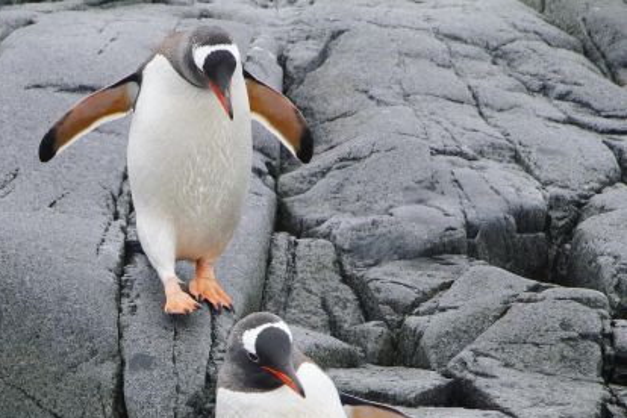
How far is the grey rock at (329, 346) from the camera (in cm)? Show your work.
Opposite edges: (289, 327), (361, 361)
Real size ~ 39.3 cm
Size in pixels = sqrt((361 - 289)**2 + (361 - 327)**2) = 80 px
Focal length ~ 2680 px
Depth = focal length * real size / size in pixels = 2680 * 39.3 / 80 = 1316.5 cm
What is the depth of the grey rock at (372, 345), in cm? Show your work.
Opposite edges: (346, 340), (393, 340)
Real size ~ 24.7 cm
Size in pixels = 393 - 346 = 47 px
Depth = focal length * real size / size in pixels = 2680 * 24.7 / 47 = 1408.4 cm
